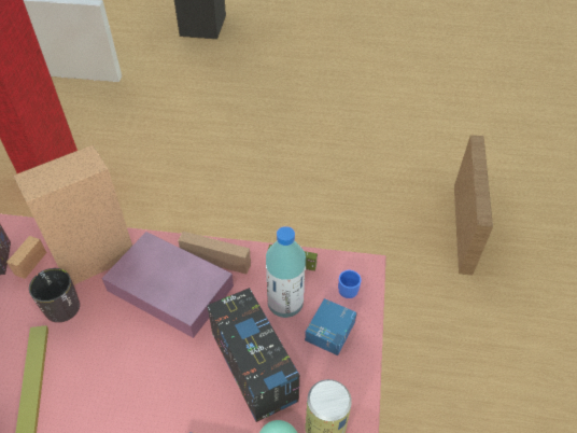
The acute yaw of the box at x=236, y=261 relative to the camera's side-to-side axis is 18 degrees.
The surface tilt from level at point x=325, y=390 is 0 degrees.
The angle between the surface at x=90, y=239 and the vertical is 0 degrees.
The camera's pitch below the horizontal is 49 degrees.
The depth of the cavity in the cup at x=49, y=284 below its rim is 0.074 m.
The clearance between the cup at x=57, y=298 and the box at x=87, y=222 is 0.008 m.
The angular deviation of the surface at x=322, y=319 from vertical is 90 degrees.
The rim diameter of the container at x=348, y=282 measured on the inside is 0.037 m.
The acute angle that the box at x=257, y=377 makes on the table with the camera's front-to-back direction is 28 degrees.
